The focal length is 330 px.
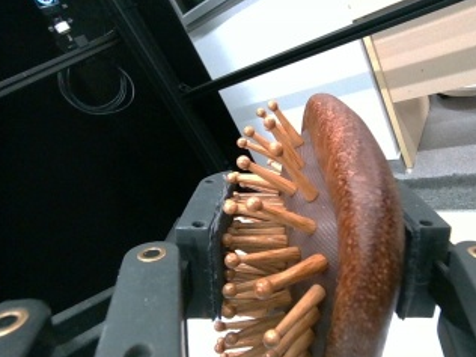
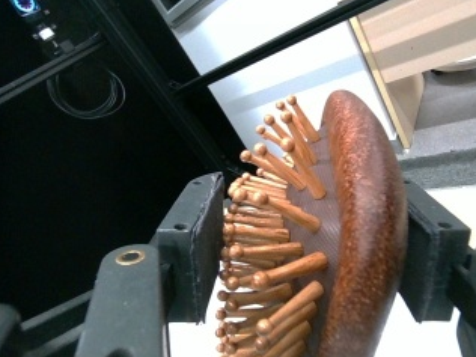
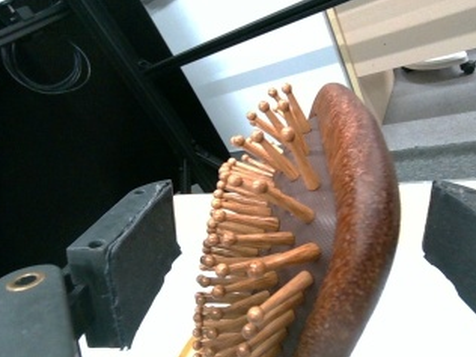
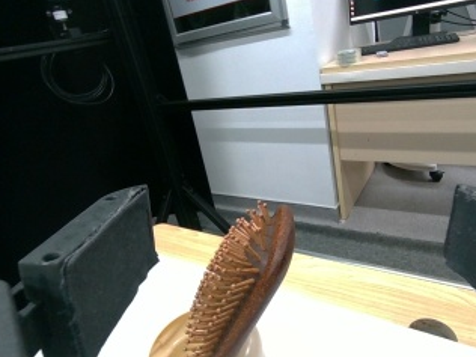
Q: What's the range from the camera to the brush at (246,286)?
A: About 0.19 m
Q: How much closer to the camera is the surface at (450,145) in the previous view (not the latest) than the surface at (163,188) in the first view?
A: 0.29 m
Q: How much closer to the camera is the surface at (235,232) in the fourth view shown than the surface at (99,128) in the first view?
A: 1.09 m
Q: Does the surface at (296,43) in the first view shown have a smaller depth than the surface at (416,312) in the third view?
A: No
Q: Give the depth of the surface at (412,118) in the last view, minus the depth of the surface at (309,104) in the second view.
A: -0.22 m
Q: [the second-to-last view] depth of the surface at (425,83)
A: About 1.56 m
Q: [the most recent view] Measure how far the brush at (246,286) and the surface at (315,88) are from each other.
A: About 1.24 m
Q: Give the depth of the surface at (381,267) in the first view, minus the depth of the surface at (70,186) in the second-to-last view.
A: -1.23 m
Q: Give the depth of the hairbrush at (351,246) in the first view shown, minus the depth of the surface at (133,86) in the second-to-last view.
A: -1.29 m
